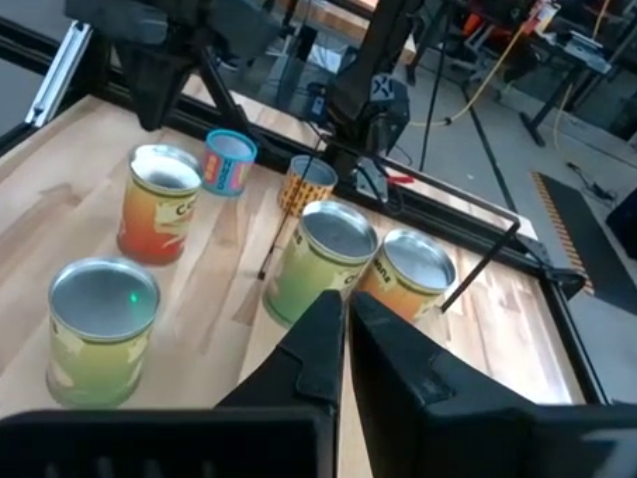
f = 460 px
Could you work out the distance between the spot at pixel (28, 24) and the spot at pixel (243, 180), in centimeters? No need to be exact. 39
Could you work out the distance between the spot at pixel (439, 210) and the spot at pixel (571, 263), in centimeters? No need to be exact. 232
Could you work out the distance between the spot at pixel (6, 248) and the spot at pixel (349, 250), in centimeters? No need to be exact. 30
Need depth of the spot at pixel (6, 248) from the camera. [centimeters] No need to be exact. 40
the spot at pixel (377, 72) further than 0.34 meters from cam Yes
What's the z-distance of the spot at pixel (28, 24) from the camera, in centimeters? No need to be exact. 63
